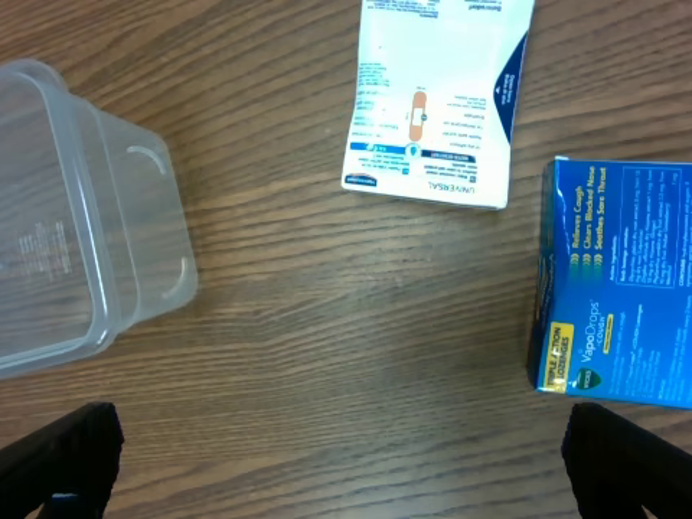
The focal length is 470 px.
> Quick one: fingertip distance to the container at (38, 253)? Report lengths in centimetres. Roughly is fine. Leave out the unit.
31
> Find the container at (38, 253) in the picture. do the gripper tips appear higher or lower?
lower
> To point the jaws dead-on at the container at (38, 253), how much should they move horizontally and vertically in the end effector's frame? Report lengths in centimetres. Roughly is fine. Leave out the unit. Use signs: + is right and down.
(-21, 6)
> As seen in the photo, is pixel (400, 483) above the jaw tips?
no
